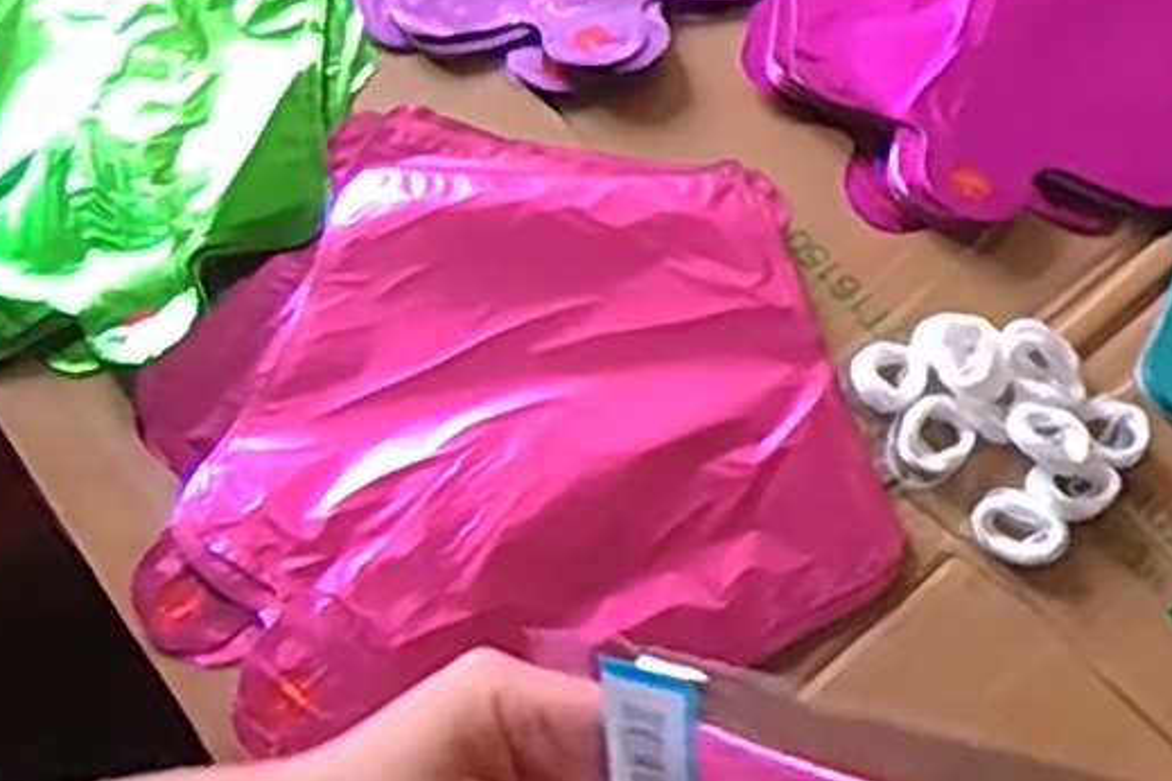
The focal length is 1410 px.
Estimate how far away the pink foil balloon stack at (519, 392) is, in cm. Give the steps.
Endpoints: (147, 553), (906, 553)
Real size ≈ 27.6 cm
Size in the image = 906 - 147 = 759 px
Depth = focal length × real size / size in the image = 1410 × 27.6 / 759 = 51.3 cm
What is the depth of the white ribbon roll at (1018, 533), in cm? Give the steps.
Endpoints: (968, 527), (1069, 527)
Real size ≈ 3.4 cm
Size in the image = 1069 - 968 = 101 px
Depth = focal length × real size / size in the image = 1410 × 3.4 / 101 = 47.5 cm
